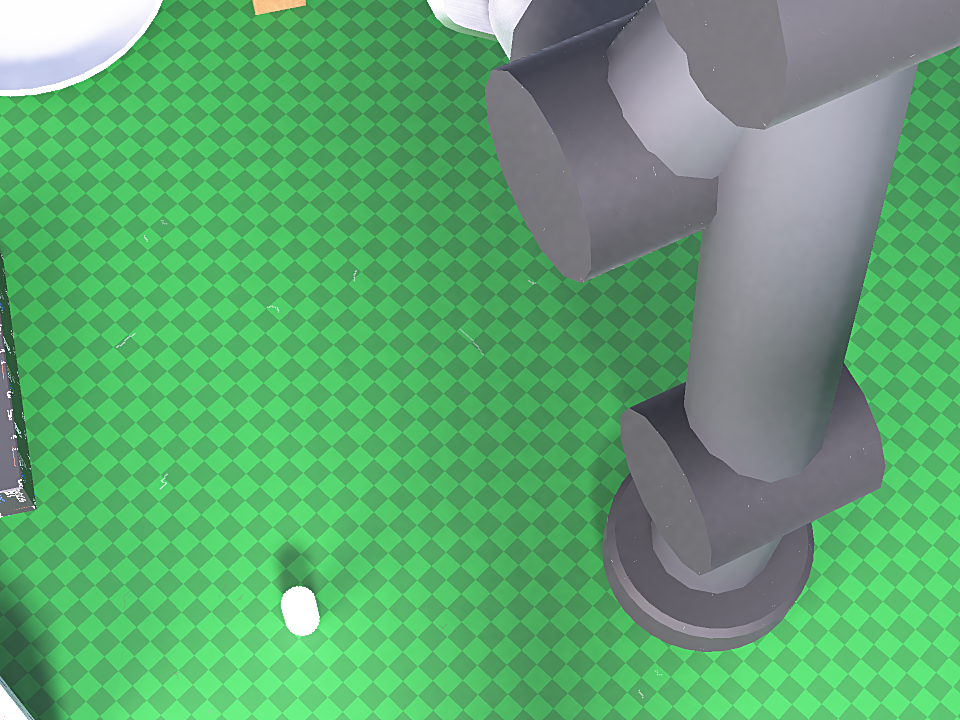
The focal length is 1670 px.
- true distance the spot at pixel 735,588 to the cap at 300,611: 22.7 cm.
- the cap at 300,611 distance to camera: 86.7 cm.
- dist the spot at pixel 894,243 to the spot at pixel 795,251: 43.2 cm.
- viewer distance to the spot at pixel 735,588: 87.2 cm.
- lens-to-spot at pixel 480,702 distance: 88.0 cm.
- depth of the spot at pixel 795,251: 59.4 cm.
- the spot at pixel 32,369 camera distance: 95.5 cm.
